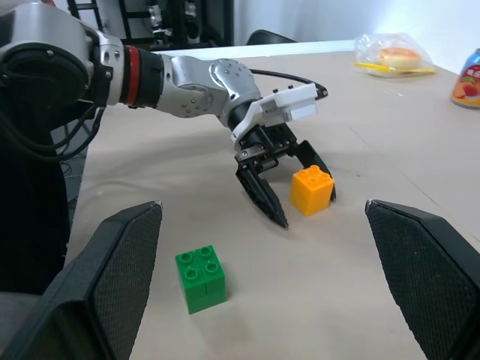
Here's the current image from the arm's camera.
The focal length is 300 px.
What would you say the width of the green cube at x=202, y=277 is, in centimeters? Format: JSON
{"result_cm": 3}
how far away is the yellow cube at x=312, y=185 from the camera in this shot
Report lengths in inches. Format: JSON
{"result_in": 11}
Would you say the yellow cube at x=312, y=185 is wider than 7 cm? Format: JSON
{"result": false}
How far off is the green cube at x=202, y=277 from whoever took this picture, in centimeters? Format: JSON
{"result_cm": 21}
